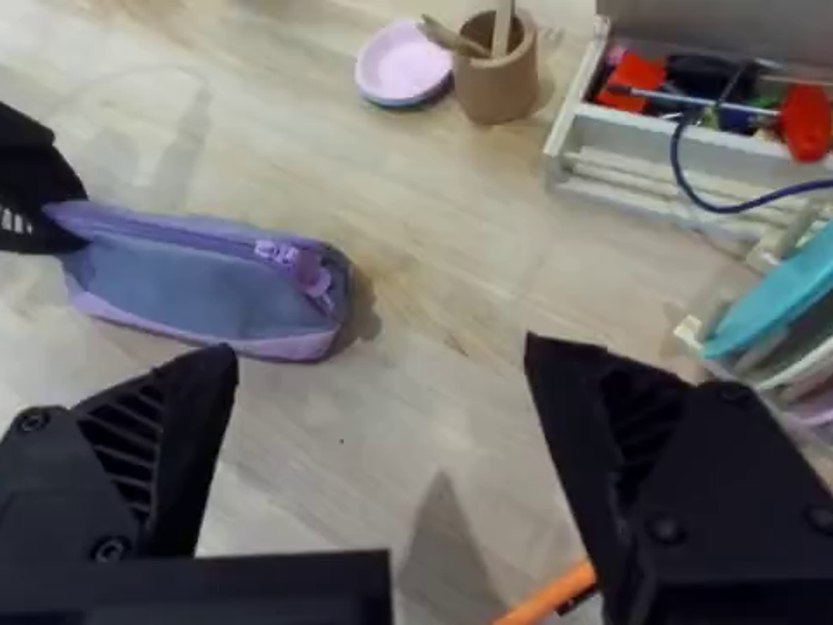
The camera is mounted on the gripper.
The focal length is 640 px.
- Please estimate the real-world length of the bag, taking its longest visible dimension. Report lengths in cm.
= 18.3
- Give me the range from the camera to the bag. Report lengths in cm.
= 37.4
